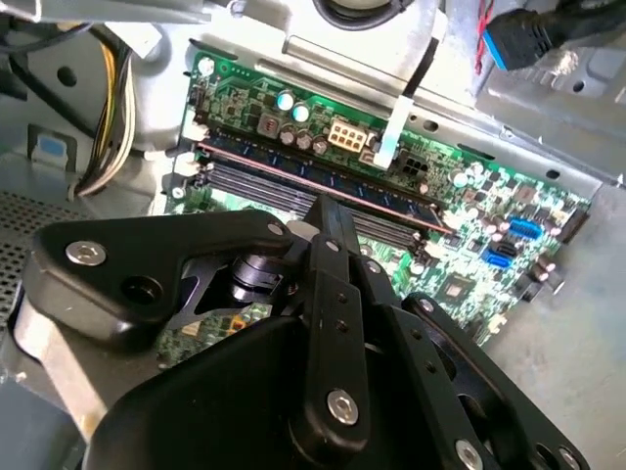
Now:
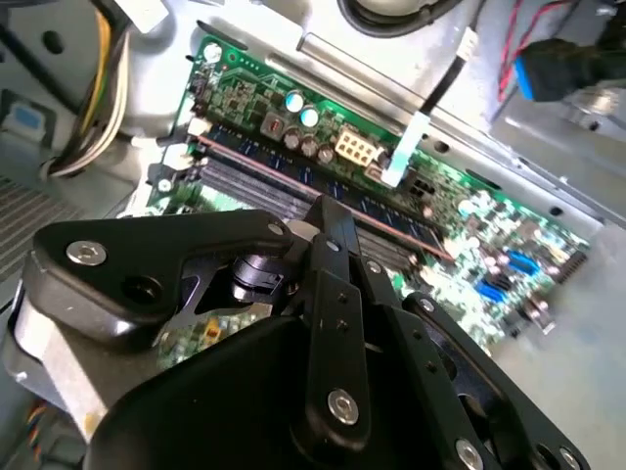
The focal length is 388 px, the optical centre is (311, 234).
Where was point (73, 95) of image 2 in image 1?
[89, 121]
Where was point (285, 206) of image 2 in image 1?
[289, 198]
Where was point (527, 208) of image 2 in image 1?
[522, 174]
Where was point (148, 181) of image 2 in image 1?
[163, 191]
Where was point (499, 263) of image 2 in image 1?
[500, 230]
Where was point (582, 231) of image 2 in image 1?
[582, 191]
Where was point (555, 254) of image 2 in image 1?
[556, 215]
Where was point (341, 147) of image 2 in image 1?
[334, 137]
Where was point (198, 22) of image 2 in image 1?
[190, 40]
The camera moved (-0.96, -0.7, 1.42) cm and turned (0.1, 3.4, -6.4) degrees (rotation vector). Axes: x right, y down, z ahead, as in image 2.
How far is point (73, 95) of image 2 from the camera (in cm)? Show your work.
Same point in image 1: (89, 121)
Lens distortion: small
Corrected for the turn = (89, 121) rotated by (-0.1, -3.4, 6.4) degrees = (72, 91)
Parallax in y = 91 - 95 = -4 px, too small to triangulate
Estimated depth ~ 19.5 cm
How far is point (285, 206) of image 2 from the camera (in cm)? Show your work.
Same point in image 1: (289, 198)
Lens distortion: small
Corrected for the turn = (289, 198) rotated by (-0.1, -3.4, 6.4) degrees = (270, 195)
Parallax in x = 270 - 285 = -15 px
Pixels from centre = 270 - 311 = -41 px
Depth = (focal length * move right - pixels from centre * move ahead) / parallax = (388 * (-0.96) - (-41) * 1.42) / (-15) = (-372.48 - (-58.22)) / (-15) = -314.26 / (-15) = 21.0 cm
